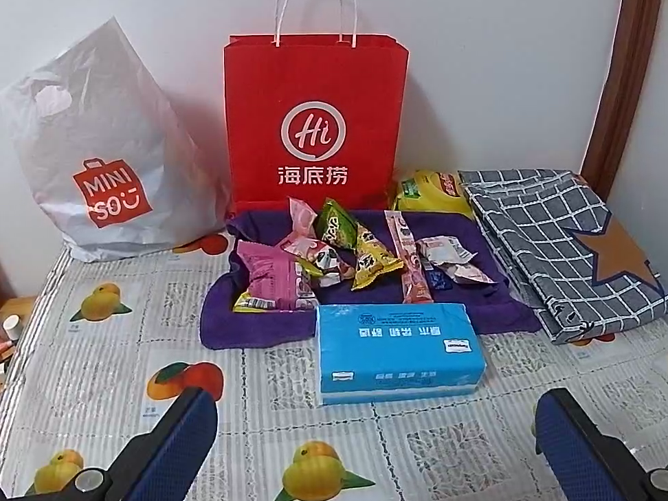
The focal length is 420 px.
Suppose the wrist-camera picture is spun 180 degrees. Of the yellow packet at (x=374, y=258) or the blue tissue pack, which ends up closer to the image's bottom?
the yellow packet
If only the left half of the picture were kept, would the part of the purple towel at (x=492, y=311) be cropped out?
yes
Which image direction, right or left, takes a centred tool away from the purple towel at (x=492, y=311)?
left
